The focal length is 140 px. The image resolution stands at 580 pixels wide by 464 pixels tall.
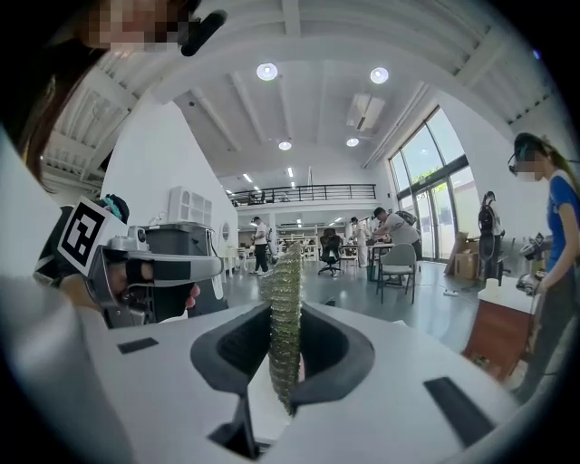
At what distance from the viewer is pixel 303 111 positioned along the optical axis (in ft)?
14.244

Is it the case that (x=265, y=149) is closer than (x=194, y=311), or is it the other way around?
(x=194, y=311)

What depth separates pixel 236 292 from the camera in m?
2.218

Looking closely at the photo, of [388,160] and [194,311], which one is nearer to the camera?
[194,311]

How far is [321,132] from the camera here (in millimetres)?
5226

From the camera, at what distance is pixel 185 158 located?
2.220m

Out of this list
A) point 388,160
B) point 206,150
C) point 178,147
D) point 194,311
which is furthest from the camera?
point 206,150

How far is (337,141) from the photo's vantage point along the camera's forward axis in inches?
221.25

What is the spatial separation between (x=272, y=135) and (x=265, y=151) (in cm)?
87.0

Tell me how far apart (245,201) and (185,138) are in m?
4.551

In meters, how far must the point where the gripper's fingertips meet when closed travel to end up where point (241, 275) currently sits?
3.709

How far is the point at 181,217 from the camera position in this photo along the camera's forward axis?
1992 mm

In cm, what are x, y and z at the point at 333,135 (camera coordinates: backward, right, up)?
(-527.3, 219.8, 457.7)

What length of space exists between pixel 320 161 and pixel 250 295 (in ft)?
21.657

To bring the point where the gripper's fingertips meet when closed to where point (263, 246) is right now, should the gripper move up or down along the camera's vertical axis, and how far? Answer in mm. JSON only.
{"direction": "down", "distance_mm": 260}

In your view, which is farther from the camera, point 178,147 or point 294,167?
point 294,167

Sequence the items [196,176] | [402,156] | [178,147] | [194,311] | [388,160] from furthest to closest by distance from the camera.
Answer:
1. [388,160]
2. [402,156]
3. [196,176]
4. [178,147]
5. [194,311]

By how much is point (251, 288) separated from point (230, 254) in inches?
48.67

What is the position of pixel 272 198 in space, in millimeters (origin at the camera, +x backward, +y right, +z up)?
(-6627, -692, 1830)

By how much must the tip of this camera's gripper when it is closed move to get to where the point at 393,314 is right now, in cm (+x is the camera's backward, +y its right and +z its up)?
(-107.0, 123.0, -86.0)

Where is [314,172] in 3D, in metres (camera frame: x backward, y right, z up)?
(-6.319, 1.373, 3.074)

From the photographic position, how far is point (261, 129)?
519.6 centimetres

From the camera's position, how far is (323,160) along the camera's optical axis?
243.47 inches

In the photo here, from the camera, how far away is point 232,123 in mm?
4627

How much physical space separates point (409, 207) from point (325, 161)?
169.53 inches

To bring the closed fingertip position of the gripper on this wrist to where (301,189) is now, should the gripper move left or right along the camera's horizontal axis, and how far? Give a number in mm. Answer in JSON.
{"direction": "right", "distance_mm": 762}

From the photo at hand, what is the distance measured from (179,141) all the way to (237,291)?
10.378ft
